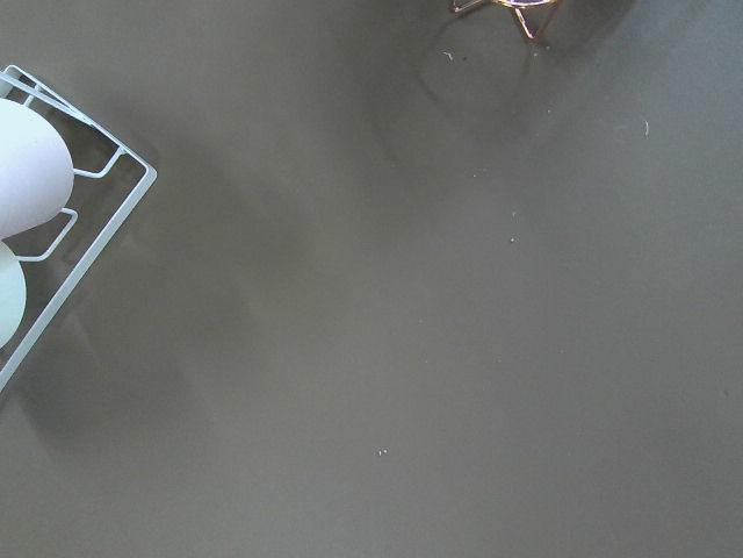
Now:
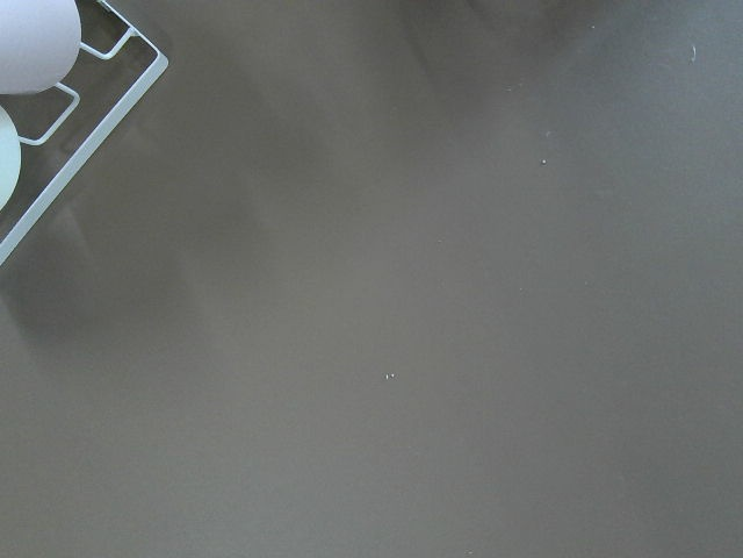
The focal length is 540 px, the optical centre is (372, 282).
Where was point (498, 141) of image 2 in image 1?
[468, 224]
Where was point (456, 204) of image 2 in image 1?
[433, 285]
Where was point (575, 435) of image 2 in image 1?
[564, 498]
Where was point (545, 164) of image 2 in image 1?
[513, 242]
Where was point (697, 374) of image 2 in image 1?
[677, 432]
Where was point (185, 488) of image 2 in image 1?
out of view
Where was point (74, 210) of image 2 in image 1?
[79, 317]
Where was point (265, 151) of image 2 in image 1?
[251, 249]
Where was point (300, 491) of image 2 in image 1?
out of view
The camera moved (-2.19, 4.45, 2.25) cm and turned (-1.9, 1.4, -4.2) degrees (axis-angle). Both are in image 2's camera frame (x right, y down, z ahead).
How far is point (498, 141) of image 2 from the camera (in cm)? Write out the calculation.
In image 1: (468, 224)
Lens distortion: small
Without the rotation = (468, 224) rotated by (1.9, -1.4, 4.2) degrees = (459, 213)
Parallax in y = 213 - 141 = 72 px
Pixels from centre = 213 - 282 = -69 px
Depth = (focal length * move down - pixels from centre * move ahead) / parallax = (540 * 4.45 - (-69) * 2.25) / 72 = (2403 - (-155.25)) / 72 = 2558.25 / 72 = 35.5 cm
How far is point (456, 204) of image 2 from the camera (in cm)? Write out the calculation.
In image 1: (433, 285)
Lens distortion: small
Without the rotation = (433, 285) rotated by (1.9, -1.4, 4.2) degrees = (420, 271)
Parallax in y = 271 - 204 = 67 px
Pixels from centre = 271 - 282 = -11 px
Depth = (focal length * move down - pixels from centre * move ahead) / parallax = (540 * 4.45 - (-11) * 2.25) / 67 = (2403 - (-24.75)) / 67 = 2427.75 / 67 = 36.2 cm
